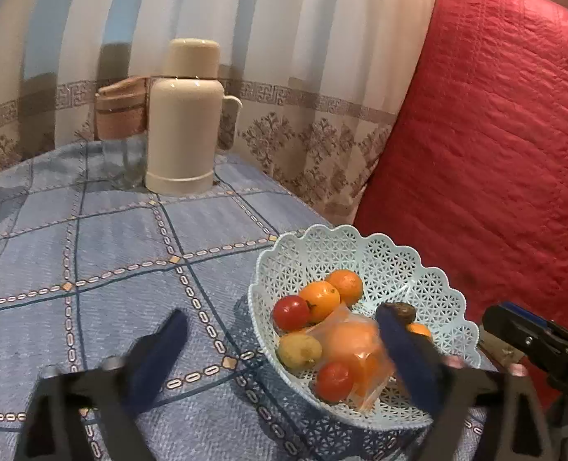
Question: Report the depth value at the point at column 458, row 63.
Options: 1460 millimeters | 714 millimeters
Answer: 714 millimeters

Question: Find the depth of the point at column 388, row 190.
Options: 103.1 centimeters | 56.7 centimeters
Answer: 103.1 centimeters

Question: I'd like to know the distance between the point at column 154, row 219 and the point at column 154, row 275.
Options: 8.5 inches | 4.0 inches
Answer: 4.0 inches

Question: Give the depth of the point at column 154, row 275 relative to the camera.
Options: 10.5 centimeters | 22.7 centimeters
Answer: 22.7 centimeters

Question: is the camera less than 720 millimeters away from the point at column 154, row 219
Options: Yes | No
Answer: Yes

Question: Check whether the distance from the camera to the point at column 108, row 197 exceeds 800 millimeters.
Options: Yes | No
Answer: No

